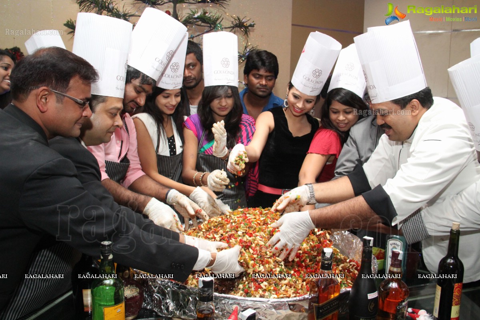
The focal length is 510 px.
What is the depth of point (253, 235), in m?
1.791
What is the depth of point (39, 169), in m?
1.359
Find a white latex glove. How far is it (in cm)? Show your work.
Location: (291, 233)
Edge pixels: (276, 254), (306, 211)
Size in pixels = sqrt((306 - 276)^2 + (254 - 211)^2) = 52 px
Physical size ≈ 17.6 cm
Depth = focal length * physical size / size in pixels = 510 * 17.6 / 52 = 172.6 cm
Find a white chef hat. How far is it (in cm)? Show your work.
Location: (103, 50)
Edge pixels: (94, 13), (116, 97)
Size in pixels = sqrt((116 - 94)^2 + (97 - 13)^2) = 87 px
Physical size ≈ 33.8 cm
Depth = focal length * physical size / size in pixels = 510 * 33.8 / 87 = 198.1 cm
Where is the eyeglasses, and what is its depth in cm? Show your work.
Location: (71, 98)
Edge pixels: (48, 88), (86, 105)
Size in pixels = sqrt((86 - 48)^2 + (105 - 88)^2) = 42 px
Physical size ≈ 12.6 cm
Depth = focal length * physical size / size in pixels = 510 * 12.6 / 42 = 153.0 cm
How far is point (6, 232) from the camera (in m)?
1.424
